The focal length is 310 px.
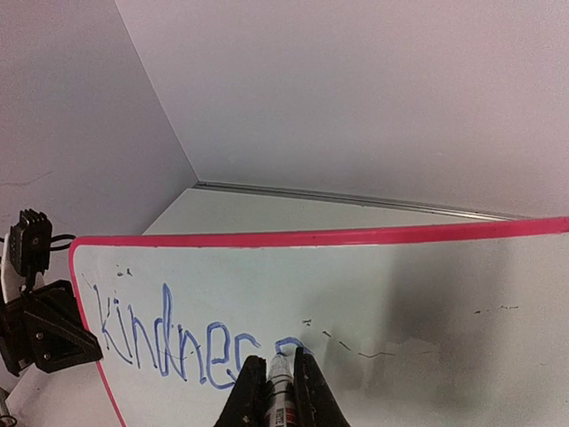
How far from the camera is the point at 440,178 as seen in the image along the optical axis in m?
0.463

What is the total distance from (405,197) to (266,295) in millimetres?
465

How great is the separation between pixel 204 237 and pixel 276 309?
0.160 ft

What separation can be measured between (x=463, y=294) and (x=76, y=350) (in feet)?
0.913

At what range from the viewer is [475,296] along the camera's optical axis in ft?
0.341

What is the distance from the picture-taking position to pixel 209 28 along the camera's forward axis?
0.484 metres

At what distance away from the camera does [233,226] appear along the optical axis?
60.8cm

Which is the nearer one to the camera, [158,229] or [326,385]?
[326,385]

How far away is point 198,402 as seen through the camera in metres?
0.167

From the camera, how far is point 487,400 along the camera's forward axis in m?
0.102

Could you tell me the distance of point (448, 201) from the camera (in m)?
0.481

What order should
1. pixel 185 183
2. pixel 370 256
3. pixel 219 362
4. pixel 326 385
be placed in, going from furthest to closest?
pixel 185 183 → pixel 219 362 → pixel 370 256 → pixel 326 385

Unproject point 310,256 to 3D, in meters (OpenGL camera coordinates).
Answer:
(0.014, -0.018, -0.128)

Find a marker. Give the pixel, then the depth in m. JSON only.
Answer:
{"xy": [282, 383], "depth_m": 0.073}

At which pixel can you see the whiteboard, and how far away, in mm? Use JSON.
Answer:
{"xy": [400, 277], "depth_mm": 115}

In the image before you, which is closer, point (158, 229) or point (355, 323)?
point (355, 323)

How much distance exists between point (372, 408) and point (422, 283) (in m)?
0.069

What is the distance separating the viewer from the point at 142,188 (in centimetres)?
70.3

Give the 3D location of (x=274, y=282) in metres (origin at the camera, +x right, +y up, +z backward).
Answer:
(-0.002, -0.031, -0.136)
